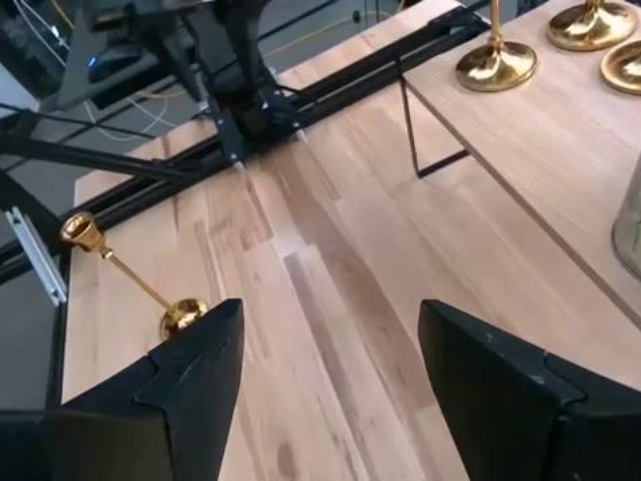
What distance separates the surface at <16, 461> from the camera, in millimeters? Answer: ~34 mm
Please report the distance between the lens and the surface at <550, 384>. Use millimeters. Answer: ~65 mm
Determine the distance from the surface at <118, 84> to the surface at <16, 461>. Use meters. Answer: ~0.987 m
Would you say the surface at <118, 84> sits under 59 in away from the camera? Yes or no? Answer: Yes
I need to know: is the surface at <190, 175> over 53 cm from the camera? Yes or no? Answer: Yes
